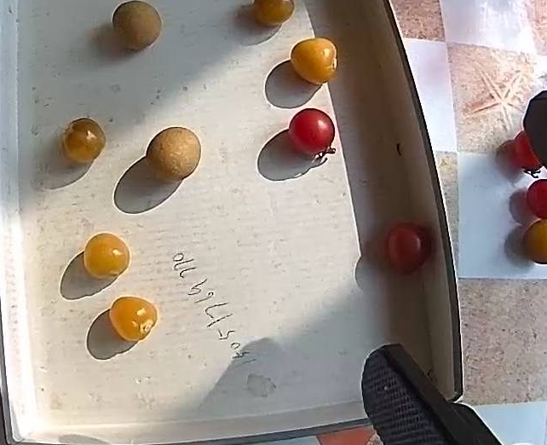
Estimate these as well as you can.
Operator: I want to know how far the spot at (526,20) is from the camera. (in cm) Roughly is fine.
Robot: 29
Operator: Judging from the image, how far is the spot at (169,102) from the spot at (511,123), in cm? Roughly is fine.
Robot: 19
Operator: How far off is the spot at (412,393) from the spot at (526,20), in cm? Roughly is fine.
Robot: 28
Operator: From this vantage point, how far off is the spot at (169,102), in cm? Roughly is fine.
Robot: 26
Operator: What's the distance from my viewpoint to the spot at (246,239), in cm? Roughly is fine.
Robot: 26
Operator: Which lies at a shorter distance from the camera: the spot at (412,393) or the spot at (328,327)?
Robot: spot at (412,393)
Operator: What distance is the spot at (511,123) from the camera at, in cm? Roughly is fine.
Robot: 28
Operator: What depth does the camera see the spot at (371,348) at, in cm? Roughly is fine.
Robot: 25
